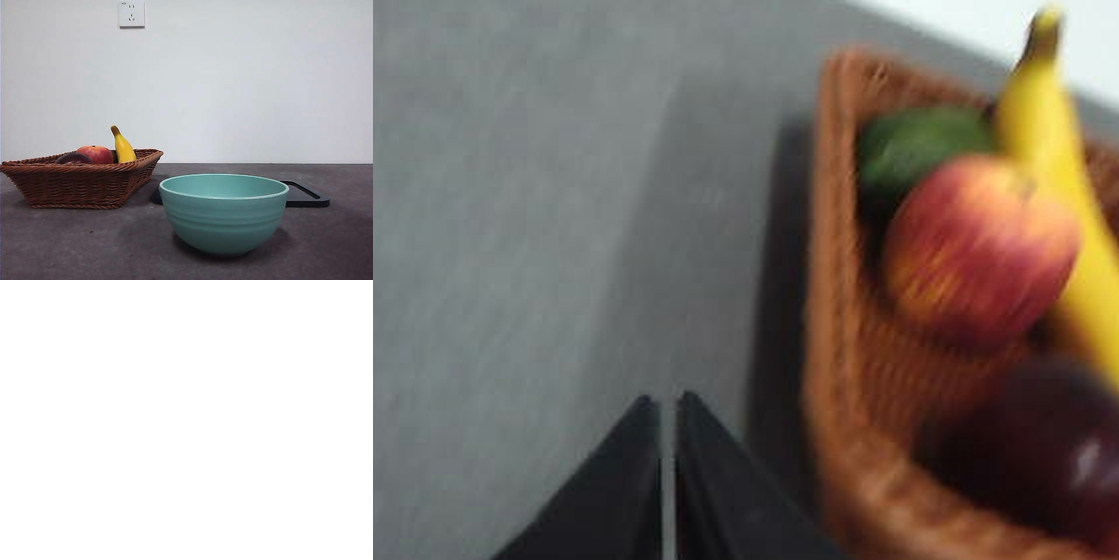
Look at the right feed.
**Question:** Determine whether the yellow banana near [1092, 244] is within 60 centimeters of the end-effector fingertips.
**Answer:** yes

**Question:** Question for the scene: gripper goes 20 centimeters ahead in its facing direction — is the plum near [1064, 452] still beyond it?
**Answer:** no

**Question:** Which way, up or down in its own camera frame, should the end effector shift to point directly at the plum near [1064, 452]?
**Answer:** Shift down, then it points at the plum near [1064, 452].

**Question:** fingers to the red-orange fruit near [978, 248] how far
In centimeters, please.
**Answer:** 24.2 centimeters.

**Question:** For alignment with the plum near [1064, 452], what lateral step should the arm take in centimeters?
**Answer:** Close to 11.2 centimeters to the right.

